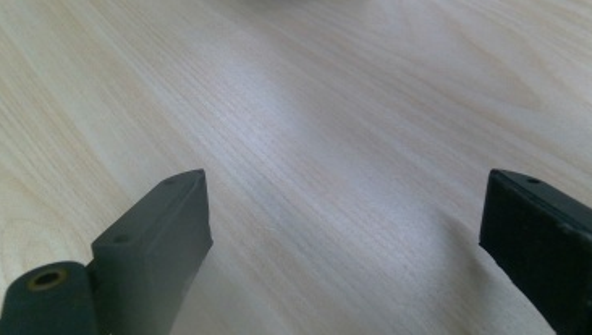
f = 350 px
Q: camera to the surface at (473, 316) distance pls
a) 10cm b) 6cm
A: a)
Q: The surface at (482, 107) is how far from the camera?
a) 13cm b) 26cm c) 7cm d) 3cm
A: a)
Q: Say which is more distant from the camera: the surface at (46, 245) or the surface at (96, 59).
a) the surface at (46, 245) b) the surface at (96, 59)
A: b)
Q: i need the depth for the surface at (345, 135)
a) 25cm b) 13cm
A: b)
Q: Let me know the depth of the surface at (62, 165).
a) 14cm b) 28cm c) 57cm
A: a)
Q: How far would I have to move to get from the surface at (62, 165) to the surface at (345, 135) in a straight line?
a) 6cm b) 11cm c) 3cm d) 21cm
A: b)
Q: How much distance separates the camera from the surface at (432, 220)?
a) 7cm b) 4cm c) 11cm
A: c)
